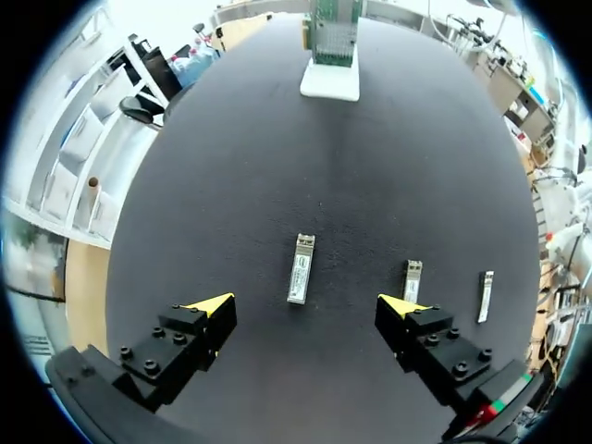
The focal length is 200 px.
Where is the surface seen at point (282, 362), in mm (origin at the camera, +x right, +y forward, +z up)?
(-19, 132, -113)

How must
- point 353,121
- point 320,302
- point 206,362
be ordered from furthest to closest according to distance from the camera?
point 353,121 > point 320,302 > point 206,362

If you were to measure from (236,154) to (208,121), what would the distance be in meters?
0.088

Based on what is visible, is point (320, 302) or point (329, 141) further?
point (329, 141)

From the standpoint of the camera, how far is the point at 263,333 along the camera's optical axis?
0.462 ft

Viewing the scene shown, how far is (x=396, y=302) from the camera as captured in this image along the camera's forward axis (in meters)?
0.087

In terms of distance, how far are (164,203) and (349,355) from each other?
244 millimetres

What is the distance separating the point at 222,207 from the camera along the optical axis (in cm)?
17.6

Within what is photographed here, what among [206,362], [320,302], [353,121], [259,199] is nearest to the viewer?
[206,362]

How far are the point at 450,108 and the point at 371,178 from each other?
237 millimetres

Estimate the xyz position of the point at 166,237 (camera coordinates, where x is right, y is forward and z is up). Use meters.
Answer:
(-0.149, 0.169, -0.012)

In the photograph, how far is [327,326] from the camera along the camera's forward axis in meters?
0.141

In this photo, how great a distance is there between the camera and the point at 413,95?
21.9cm

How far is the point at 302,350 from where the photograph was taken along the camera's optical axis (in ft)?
0.445

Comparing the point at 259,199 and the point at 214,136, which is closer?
the point at 259,199

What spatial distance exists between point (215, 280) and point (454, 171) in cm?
28.5

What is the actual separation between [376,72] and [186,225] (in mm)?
362

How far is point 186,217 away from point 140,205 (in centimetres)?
9.2

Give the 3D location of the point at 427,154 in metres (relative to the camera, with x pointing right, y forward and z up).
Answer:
(0.144, 0.185, 0.084)

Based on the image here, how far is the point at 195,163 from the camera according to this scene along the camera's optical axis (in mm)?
194

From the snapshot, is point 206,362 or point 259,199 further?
point 259,199

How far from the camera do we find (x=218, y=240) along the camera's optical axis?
0.166m

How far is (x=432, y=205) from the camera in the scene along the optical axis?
167 millimetres
